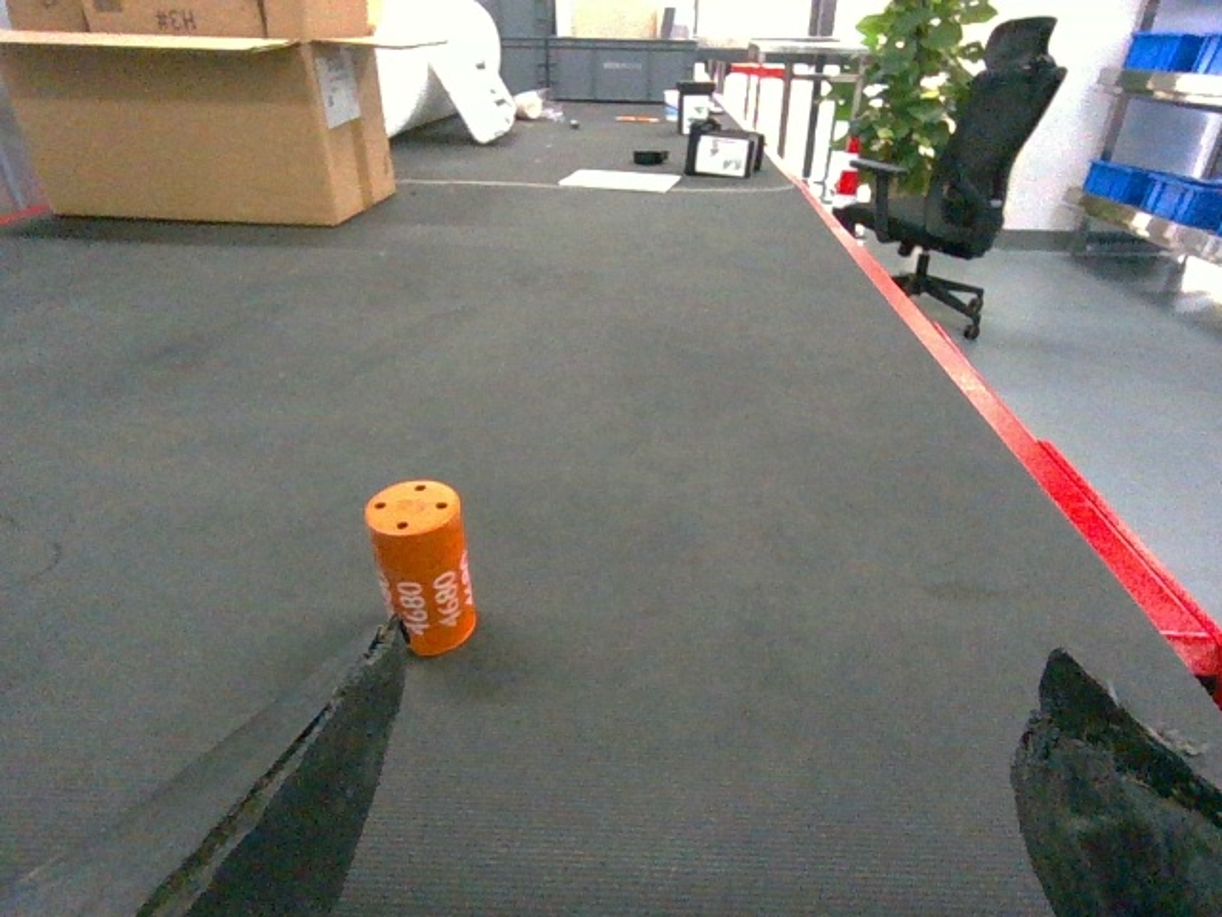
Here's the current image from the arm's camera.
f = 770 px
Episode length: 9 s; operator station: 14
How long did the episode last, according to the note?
The episode lasted 9 seconds.
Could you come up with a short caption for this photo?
Orange cylinder between gripper fingers
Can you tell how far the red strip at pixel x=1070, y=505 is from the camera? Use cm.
I'd estimate 53.5 cm.
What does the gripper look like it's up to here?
It seems to be getting ready to grasp a small object on the dark surface.
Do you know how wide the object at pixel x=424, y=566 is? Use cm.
Looks like 4.4 cm.
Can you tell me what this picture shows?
A gripper's view across a long dark surface with an upright orange cylinder in front, and cardboard boxes, a black office chair and a leafy plant farther back.
